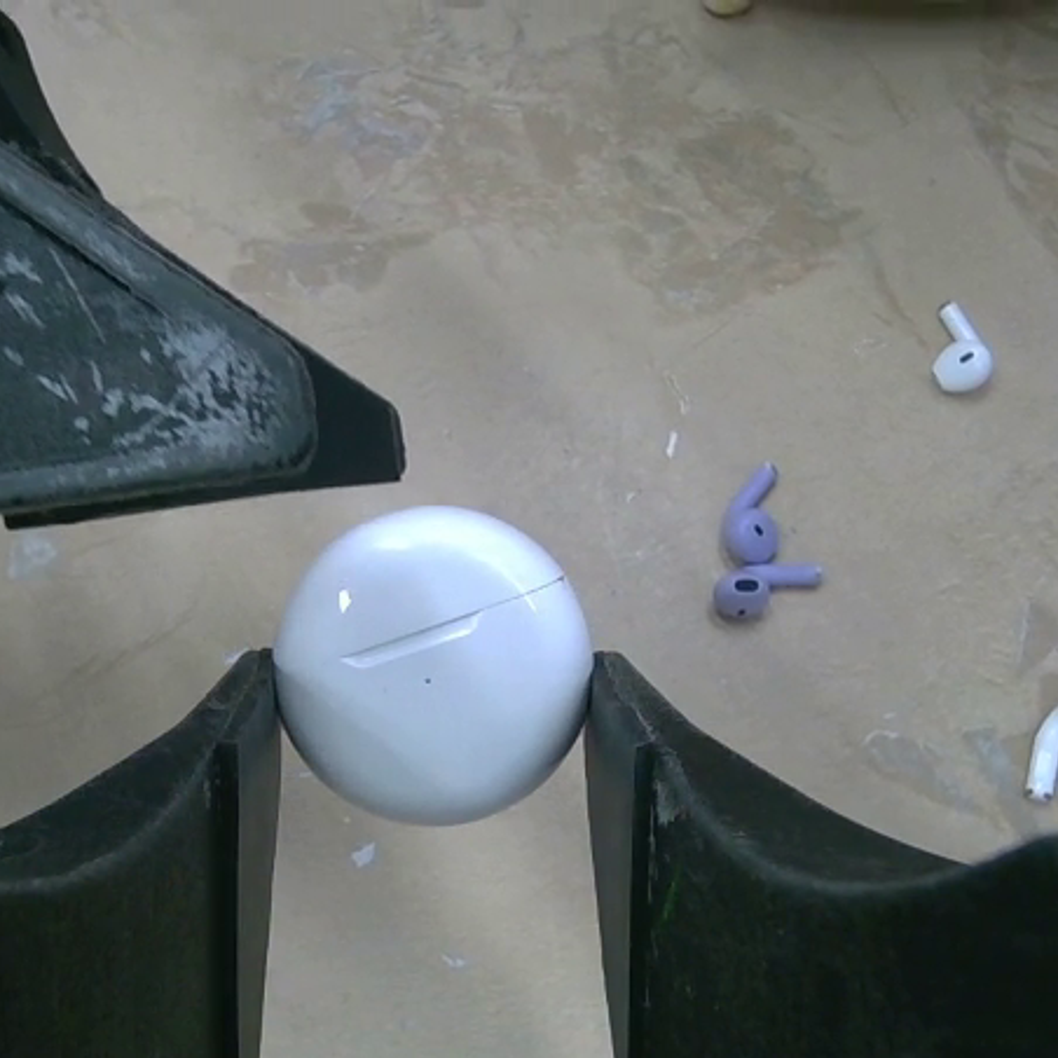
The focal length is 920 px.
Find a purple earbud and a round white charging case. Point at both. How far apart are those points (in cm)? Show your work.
Purple earbud: at (750, 537), depth ~ 26.8 cm
Round white charging case: at (434, 649), depth ~ 13.2 cm
Difference in the image plane ~ 9.3 cm
Depth difference = 26.8 - 13.2 = 13.6 cm
Total distance = sqrt(difference in the image plane**2 + depth difference**2) = sqrt(9.3**2 + 13.6**2) = 16.5 cm
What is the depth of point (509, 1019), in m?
0.239
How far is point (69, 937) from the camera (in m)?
0.055
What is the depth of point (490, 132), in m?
0.349
